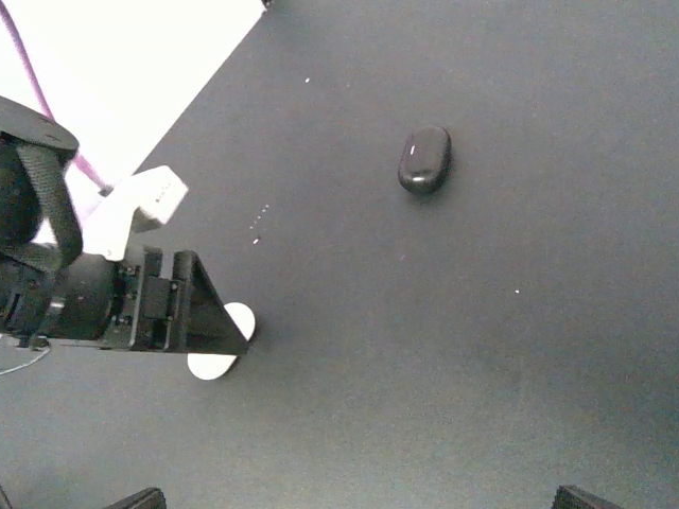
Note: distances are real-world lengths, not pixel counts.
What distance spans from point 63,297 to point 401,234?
239 millimetres

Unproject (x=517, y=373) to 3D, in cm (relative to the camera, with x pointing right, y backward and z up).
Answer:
(11.0, -28.1, -7.4)

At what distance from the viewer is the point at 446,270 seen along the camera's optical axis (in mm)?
339

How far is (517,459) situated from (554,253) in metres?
0.137

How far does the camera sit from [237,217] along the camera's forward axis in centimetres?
47.3

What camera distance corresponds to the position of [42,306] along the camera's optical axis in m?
0.251

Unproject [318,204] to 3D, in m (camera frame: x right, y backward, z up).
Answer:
(-0.019, -0.433, 0.047)

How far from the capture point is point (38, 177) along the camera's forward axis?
8.30 inches

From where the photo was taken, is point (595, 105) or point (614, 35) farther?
point (614, 35)

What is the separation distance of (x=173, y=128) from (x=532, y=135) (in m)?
0.469

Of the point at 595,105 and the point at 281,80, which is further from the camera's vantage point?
the point at 281,80

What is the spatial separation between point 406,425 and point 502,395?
0.063m

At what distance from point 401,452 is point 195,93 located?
63.2 cm

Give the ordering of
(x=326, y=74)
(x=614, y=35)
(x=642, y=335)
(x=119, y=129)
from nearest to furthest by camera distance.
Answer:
(x=642, y=335)
(x=614, y=35)
(x=326, y=74)
(x=119, y=129)

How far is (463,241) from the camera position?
34.6cm

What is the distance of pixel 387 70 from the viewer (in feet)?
1.621

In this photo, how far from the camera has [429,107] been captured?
0.436 m

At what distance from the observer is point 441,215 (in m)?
0.366

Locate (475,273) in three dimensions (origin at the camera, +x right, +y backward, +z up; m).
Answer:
(0.098, -0.328, -0.013)

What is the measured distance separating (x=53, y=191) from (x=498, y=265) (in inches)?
10.70

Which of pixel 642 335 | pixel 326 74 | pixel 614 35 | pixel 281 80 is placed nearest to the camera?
pixel 642 335

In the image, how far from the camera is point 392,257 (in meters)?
0.366
